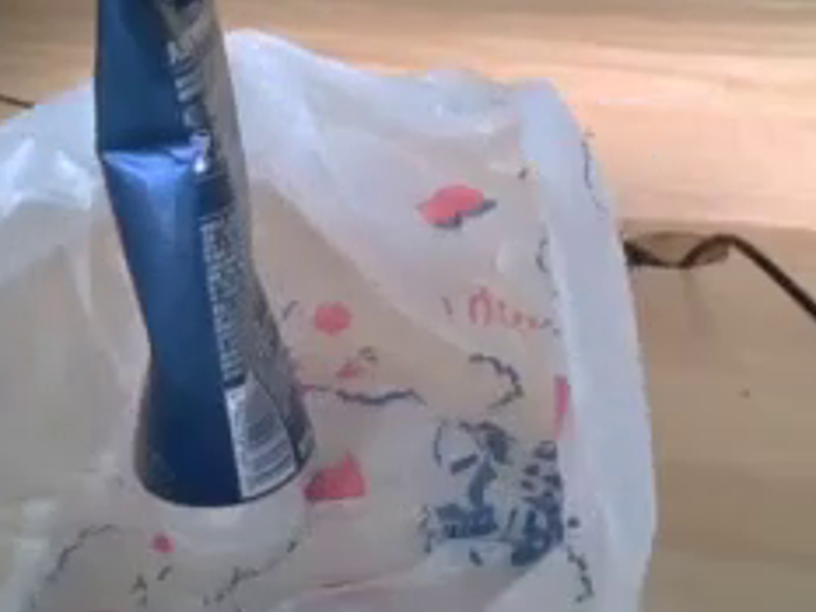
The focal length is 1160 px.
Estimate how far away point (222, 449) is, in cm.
33.0
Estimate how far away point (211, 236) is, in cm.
29.7
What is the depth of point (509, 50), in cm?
58.5
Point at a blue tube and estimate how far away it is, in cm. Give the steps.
Pixel: (225, 442)
Edge pixels: (112, 207), (251, 190)
Size in the image = sqrt((251 - 112)**2 + (207 - 190)**2) = 140 px
Physical size ~ 3.7 cm
Depth = focal length * physical size / size in the image = 1160 * 3.7 / 140 = 30.7 cm
